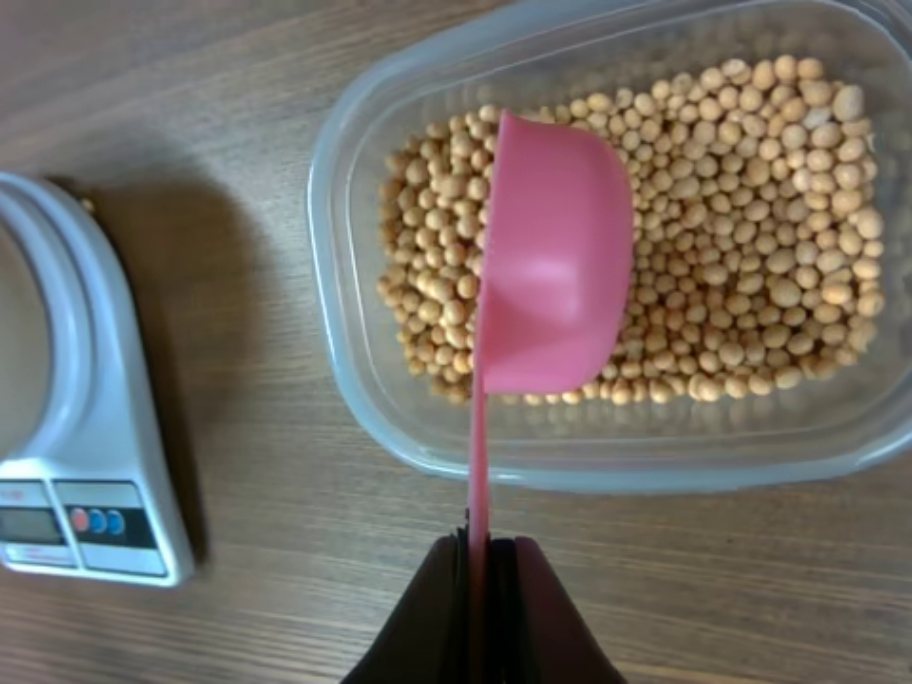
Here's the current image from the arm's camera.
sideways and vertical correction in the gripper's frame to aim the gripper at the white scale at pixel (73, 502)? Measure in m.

0.221 left, 0.141 down

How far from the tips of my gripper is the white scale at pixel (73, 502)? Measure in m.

0.321

